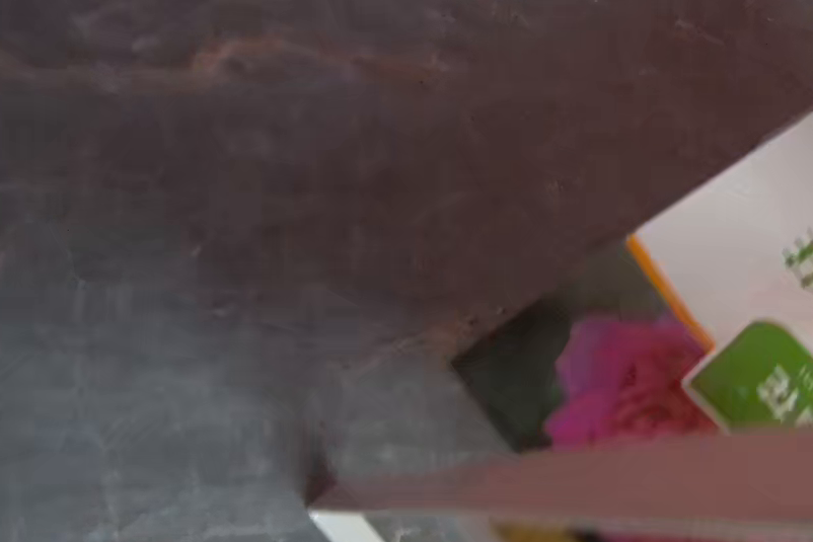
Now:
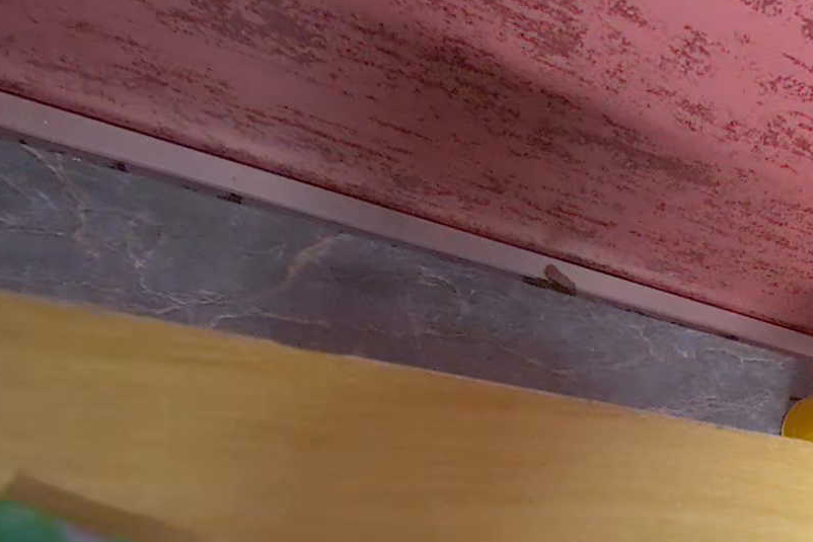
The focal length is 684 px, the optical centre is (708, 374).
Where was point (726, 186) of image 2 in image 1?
out of view
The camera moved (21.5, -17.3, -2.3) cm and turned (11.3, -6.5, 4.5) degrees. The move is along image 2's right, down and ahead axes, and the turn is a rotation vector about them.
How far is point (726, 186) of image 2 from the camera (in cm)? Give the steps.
Match in image 1: out of view, so can't triangulate
Estimated depth ~ 48.2 cm
